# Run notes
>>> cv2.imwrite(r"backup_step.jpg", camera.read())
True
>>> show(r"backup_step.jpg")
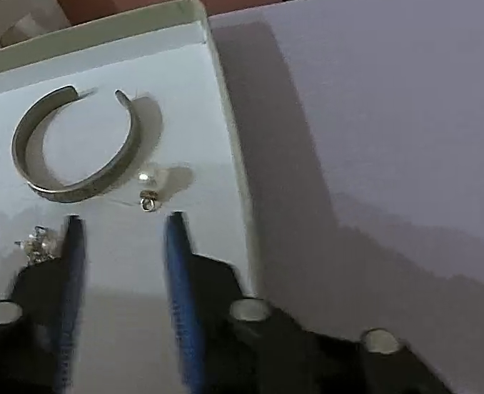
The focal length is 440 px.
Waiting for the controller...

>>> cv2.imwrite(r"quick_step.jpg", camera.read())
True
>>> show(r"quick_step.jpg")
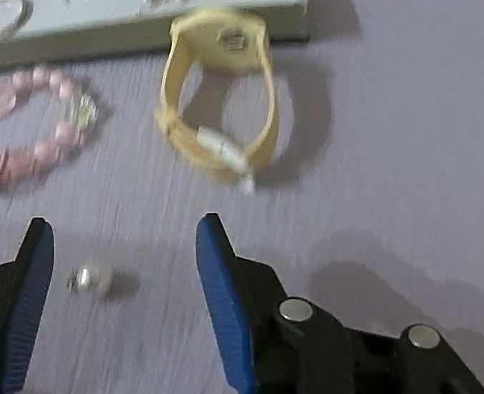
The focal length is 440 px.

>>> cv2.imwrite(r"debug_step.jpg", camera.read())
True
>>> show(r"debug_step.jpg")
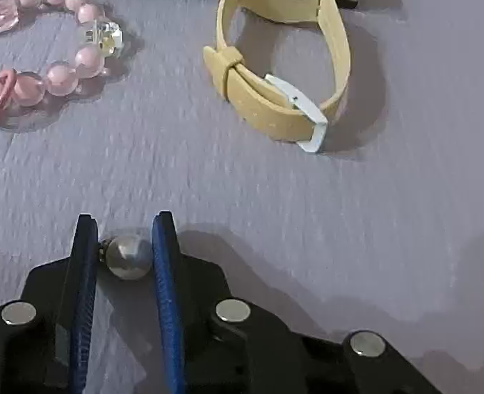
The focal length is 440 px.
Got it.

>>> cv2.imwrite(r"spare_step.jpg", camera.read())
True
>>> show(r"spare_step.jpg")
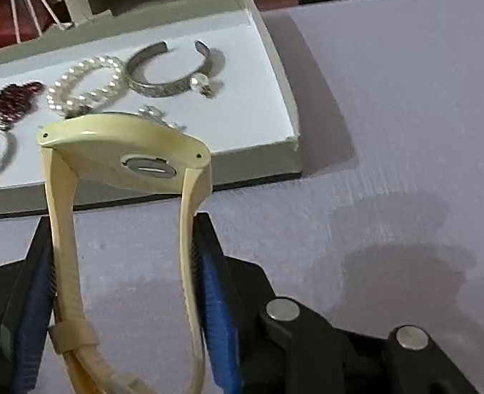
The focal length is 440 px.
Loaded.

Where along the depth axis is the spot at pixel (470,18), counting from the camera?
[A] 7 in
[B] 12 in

B

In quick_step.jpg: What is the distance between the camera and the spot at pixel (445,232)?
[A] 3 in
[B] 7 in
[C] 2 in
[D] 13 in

B

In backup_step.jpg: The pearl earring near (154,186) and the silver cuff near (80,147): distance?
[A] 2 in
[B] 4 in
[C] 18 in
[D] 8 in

A

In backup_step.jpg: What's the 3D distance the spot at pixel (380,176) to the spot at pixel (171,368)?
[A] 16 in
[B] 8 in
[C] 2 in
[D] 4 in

D

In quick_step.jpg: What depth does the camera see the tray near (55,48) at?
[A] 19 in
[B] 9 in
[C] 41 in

B

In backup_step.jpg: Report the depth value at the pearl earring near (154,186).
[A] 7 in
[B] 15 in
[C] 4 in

A

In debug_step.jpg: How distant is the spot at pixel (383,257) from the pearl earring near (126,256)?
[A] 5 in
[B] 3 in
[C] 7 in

B

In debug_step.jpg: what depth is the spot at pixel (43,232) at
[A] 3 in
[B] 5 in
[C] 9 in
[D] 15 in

B

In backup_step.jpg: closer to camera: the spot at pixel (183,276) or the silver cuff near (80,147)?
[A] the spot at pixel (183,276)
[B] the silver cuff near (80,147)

A

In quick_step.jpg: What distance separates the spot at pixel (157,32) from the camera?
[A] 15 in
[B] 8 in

B

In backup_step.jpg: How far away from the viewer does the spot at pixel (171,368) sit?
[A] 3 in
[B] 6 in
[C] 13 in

B

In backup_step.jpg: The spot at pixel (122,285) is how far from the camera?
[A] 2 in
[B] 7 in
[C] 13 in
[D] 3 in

B

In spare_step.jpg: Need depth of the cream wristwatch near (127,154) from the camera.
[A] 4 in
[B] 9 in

A

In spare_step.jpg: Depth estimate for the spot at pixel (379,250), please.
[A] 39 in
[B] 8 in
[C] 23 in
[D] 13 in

B

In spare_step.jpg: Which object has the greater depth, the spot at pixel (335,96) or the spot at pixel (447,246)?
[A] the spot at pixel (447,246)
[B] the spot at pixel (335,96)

B

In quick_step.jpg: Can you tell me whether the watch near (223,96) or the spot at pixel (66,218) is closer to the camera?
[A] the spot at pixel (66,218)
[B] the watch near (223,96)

A

